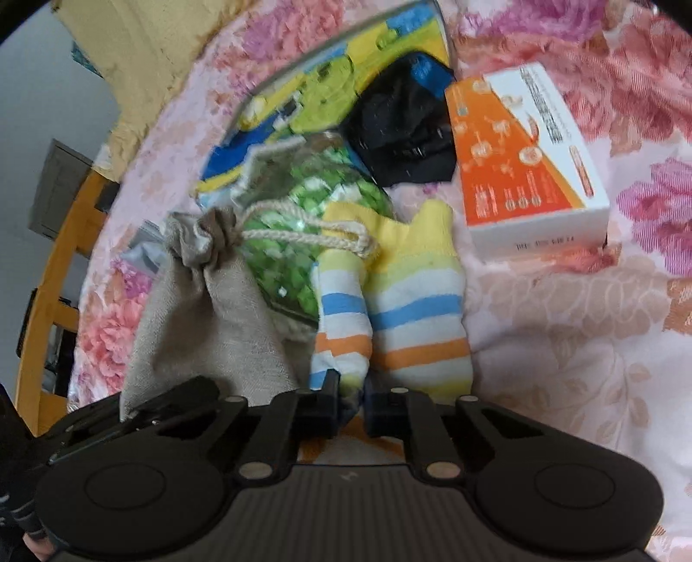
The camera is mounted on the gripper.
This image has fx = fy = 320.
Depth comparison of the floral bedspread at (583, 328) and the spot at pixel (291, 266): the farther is the spot at pixel (291, 266).
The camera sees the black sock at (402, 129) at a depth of 20.3 cm.
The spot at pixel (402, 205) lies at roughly 22.5 cm from the camera.
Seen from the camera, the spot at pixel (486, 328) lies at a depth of 15.3 cm.
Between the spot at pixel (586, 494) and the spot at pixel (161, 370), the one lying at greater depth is the spot at pixel (161, 370).
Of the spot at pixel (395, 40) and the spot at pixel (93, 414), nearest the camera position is the spot at pixel (93, 414).
